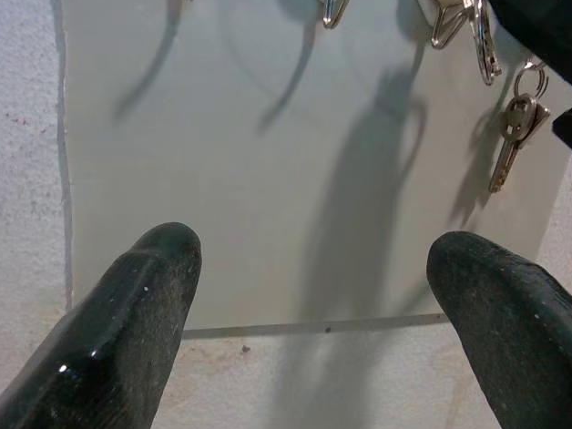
Which has more distance from the camera: the point at (521, 195) or the point at (389, 33)?
Answer: The point at (521, 195)
What depth does the camera see the point at (190, 183) at, in mm?
Answer: About 178 mm
how far between the point at (416, 205) and the point at (190, 183)
(in mm)
Answer: About 129 mm
What's the camera's distance to the point at (115, 54), in mm?
Answer: About 154 mm
The point at (367, 416) and the point at (78, 39): which is further from the camera?
Answer: The point at (367, 416)
In this picture, how far from the camera is the point at (416, 205), in mm?
Answer: About 217 mm
Could you work out the distance between the point at (367, 416) and the point at (115, 54), in mm?
Answer: About 277 mm
What distance separates the point at (389, 33) from the point at (521, 195), in mm?
Answer: About 140 mm
